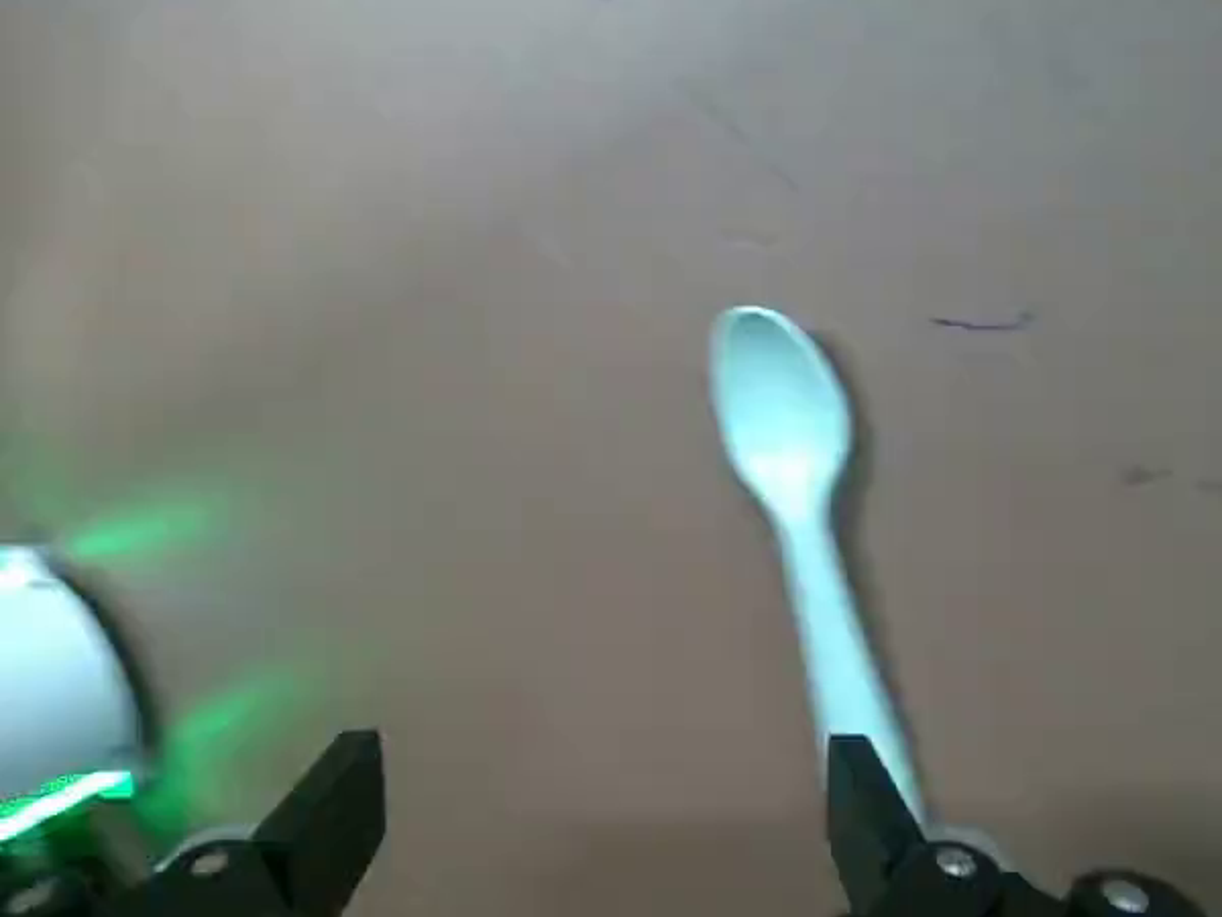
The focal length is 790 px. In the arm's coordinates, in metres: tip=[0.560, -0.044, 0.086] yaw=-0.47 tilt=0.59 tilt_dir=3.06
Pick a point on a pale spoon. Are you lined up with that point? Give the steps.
Pale spoon: at (793, 486)
Where the gripper would land: (784, 577)
Gap right in the image ~ 0.004 m
Gap up in the image ~ 0.030 m
Image right, in the arm's axes = (cos(yaw), sin(yaw)) = (cos(-0.47), sin(-0.47)) = (0.892, -0.453)
Image up, in the arm's axes = (-sin(yaw), cos(yaw)) = (0.453, 0.892)
Move = gap right * image right + gap up * image up = 0.004 * (0.892, -0.453) + 0.030 * (0.453, 0.892) = (0.017, 0.025) m
New position = tip + move = (0.560, -0.044) + (0.017, 0.025) = (0.577, -0.019) m
Distance to move = sqrt(0.017**2 + 0.025**2) = 0.030 m
Lined up (within 0.02 m)? 0.030 >= 0.02, so no
